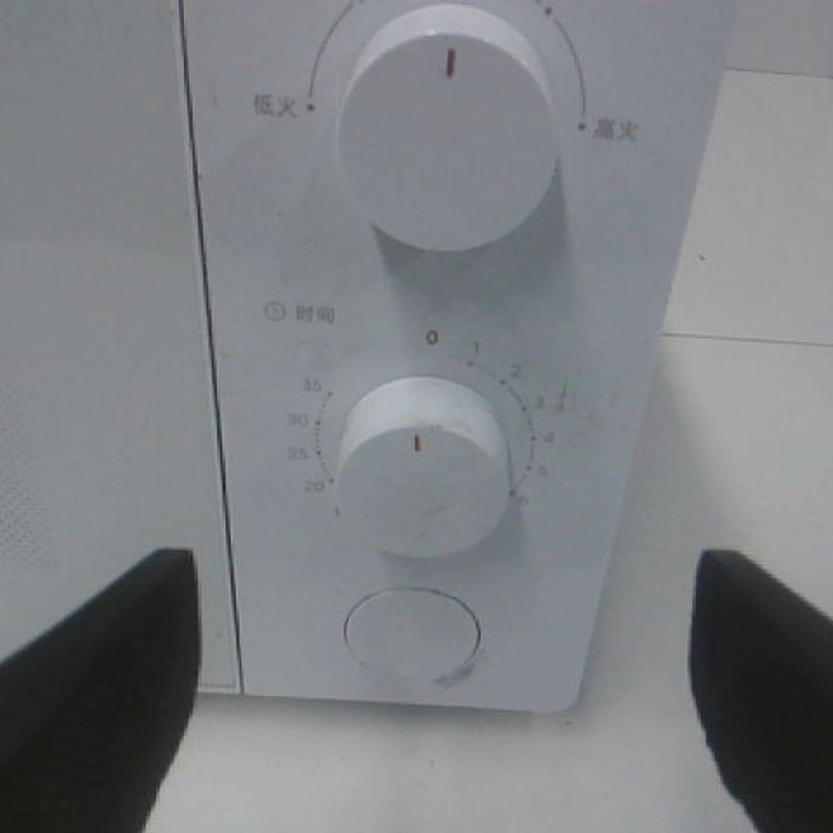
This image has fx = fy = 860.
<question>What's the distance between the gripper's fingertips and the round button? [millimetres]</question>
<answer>114 millimetres</answer>
